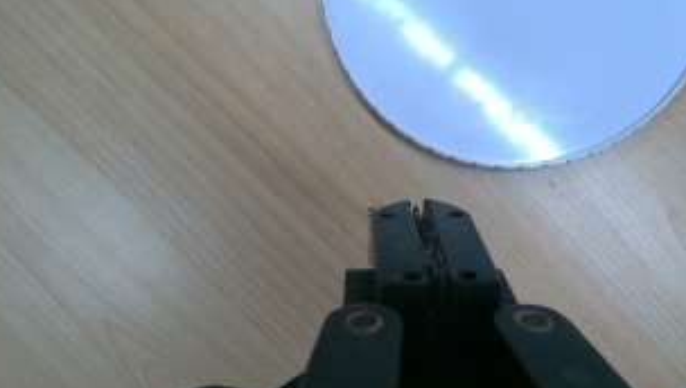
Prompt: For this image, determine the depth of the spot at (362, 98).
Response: Around 9.0 inches.

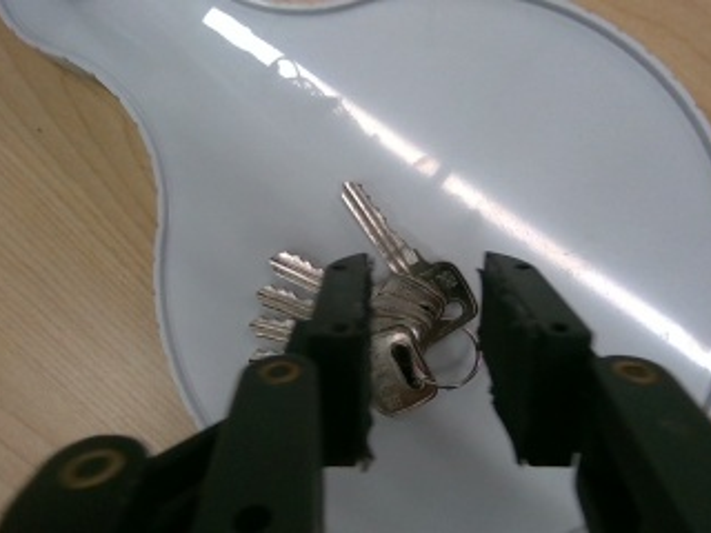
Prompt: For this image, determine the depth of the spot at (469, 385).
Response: Around 5.5 inches.

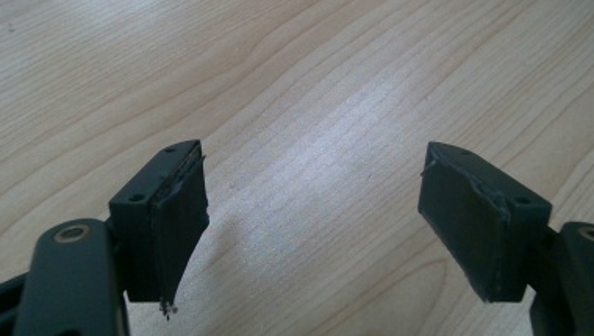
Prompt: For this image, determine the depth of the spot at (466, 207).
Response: Around 3.3 inches.

